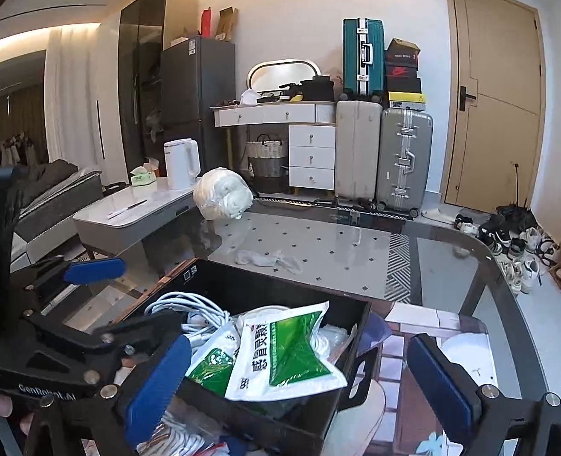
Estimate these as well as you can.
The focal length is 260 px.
Q: which is nearer, the spot at pixel (118, 357) or the spot at pixel (334, 399)
Answer in a sentence.
A: Of the spot at pixel (118, 357) and the spot at pixel (334, 399), nearest the camera position is the spot at pixel (118, 357).
Q: Quick one: depth of the spot at pixel (200, 78)? Measure in cm. Answer in a sentence.
A: The spot at pixel (200, 78) is at a depth of 188.9 centimetres.
Q: Range to the spot at pixel (155, 219)? Measure in cm. Answer in a sentence.
A: The camera sees the spot at pixel (155, 219) at a depth of 94.3 centimetres.
